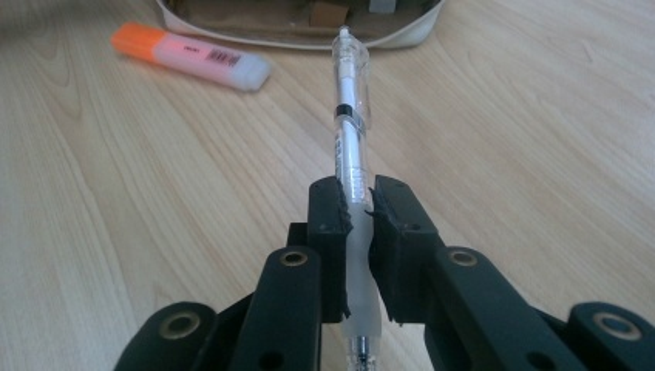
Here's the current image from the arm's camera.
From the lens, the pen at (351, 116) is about 106 mm away.
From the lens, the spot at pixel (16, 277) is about 168 mm away.
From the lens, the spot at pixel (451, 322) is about 61 mm away.
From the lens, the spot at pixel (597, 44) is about 219 mm away.
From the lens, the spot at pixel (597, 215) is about 161 mm away.
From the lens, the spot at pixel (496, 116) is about 195 mm away.
